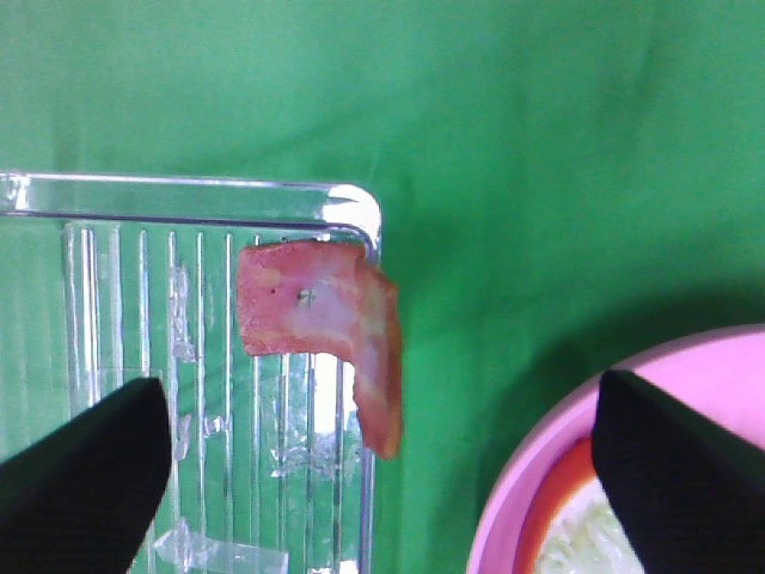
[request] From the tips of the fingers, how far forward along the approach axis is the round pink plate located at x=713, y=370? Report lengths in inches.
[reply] 2.7 inches
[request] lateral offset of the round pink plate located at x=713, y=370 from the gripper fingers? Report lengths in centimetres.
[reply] 11.2 centimetres to the right
